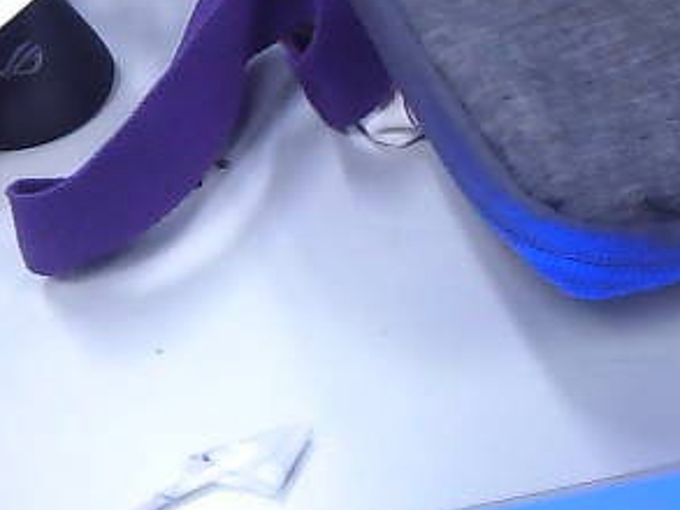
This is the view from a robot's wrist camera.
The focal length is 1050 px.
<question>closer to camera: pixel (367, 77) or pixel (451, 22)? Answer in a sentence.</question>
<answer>That would be pixel (451, 22).</answer>
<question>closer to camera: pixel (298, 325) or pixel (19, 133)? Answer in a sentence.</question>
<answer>That would be pixel (298, 325).</answer>
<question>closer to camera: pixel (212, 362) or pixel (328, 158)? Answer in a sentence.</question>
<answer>That would be pixel (212, 362).</answer>
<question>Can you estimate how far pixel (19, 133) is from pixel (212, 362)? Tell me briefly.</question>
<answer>Roughly 13.8 centimetres in a straight line.</answer>
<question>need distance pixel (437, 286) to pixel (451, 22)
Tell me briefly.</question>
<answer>Straight line: 7.3 centimetres.</answer>
